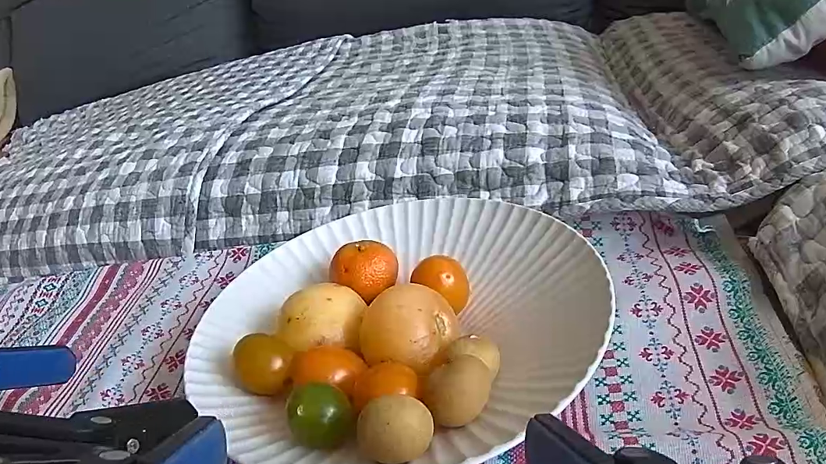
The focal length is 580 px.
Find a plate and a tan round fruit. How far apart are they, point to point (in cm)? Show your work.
Plate: pixel (542, 292), depth ≈ 28.5 cm
Tan round fruit: pixel (395, 426), depth ≈ 20.3 cm
Gap in the image plane ≈ 9.1 cm
Depth gap = 28.5 - 20.3 = 8.2 cm
Total distance = √(gap in the image plane² + depth gap²) = √(9.1² + 8.2²) = 12.2 cm
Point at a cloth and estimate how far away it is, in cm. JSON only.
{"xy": [564, 120], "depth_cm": 39.6}
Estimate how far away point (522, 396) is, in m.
0.228
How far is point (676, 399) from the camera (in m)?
0.236
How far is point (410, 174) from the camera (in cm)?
40.0
